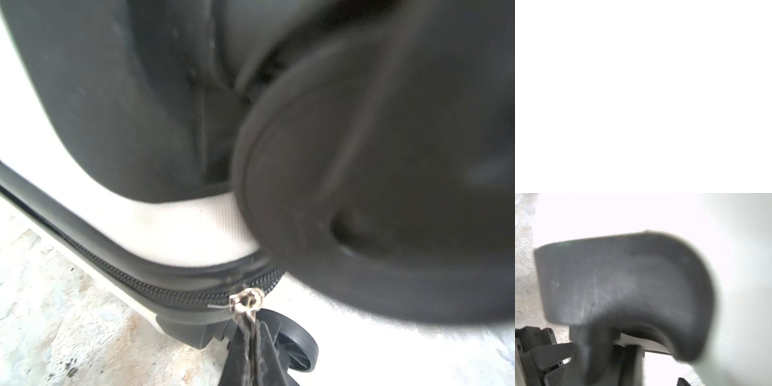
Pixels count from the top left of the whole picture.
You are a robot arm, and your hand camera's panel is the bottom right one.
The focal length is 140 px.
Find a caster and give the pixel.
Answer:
(598,379)

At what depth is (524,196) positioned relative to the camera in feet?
0.93

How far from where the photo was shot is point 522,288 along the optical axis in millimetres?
281

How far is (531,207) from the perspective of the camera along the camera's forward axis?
283 millimetres

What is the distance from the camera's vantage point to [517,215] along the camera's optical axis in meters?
0.28

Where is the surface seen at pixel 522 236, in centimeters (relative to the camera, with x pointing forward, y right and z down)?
(28.3, -26.4, -10.9)

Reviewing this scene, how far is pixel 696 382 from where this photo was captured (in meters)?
0.27

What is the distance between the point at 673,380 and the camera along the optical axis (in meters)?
0.27

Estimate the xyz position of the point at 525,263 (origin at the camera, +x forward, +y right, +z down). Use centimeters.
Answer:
(28.2, -26.1, -5.5)

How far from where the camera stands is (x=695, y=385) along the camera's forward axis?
0.875 feet

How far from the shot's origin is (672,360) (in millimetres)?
267
